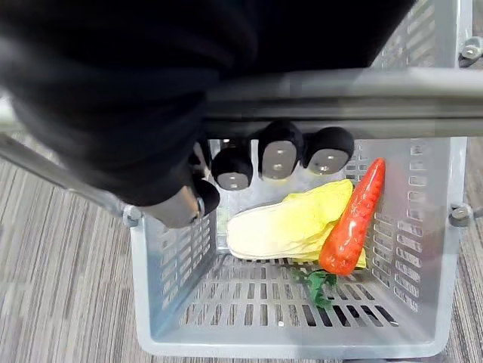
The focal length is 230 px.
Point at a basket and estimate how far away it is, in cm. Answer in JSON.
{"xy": [207, 302], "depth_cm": 26.2}
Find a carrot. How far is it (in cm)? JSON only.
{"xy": [334, 261], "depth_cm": 29.2}
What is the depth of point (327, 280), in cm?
29.4
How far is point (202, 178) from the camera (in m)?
0.10
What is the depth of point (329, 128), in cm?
8.4
